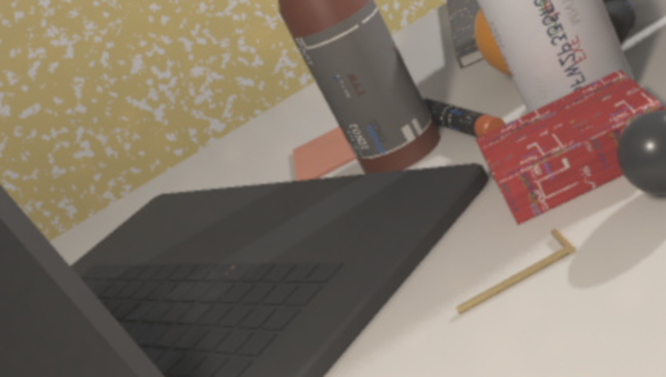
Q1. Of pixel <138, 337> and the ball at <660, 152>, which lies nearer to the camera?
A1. ball at <660, 152>

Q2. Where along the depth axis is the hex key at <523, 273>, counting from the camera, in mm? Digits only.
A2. 451

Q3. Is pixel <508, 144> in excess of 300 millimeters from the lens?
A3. yes

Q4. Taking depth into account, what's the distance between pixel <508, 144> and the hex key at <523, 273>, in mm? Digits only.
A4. 95

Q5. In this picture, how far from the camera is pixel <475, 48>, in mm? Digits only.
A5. 750

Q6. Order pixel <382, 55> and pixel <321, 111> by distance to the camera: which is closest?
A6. pixel <382, 55>

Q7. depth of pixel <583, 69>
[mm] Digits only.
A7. 543

